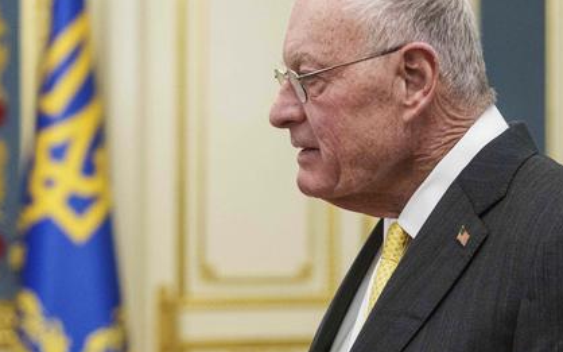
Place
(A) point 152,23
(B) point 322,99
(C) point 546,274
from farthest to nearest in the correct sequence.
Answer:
(A) point 152,23, (B) point 322,99, (C) point 546,274

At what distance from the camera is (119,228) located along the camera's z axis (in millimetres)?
4761

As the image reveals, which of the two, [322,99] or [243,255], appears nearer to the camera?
[322,99]

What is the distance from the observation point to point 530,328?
1.50m

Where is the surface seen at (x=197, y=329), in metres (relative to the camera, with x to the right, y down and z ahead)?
(-0.32, 0.58, 4.87)

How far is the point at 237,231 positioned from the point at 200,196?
0.66 feet

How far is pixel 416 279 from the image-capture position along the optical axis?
1.66 m

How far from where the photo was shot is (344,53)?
5.84ft

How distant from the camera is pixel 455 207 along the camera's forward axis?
5.57ft

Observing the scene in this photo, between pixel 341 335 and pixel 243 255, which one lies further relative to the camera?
pixel 243 255

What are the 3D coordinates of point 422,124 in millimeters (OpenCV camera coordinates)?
(191, -70, 1781)

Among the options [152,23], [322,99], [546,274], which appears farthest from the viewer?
[152,23]

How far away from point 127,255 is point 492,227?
3.24m

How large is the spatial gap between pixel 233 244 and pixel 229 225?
74 millimetres

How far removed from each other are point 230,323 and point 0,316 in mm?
875

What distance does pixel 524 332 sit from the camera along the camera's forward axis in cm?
150

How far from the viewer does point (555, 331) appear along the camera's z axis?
1.48 m

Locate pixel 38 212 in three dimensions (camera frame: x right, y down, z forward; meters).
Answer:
(-0.85, 0.13, 4.45)

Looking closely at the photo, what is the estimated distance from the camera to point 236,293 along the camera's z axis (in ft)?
16.1

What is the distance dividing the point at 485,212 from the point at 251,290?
3307 millimetres

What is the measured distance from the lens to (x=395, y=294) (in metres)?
1.67

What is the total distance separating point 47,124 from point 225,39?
826 mm

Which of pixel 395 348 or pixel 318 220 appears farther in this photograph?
pixel 318 220
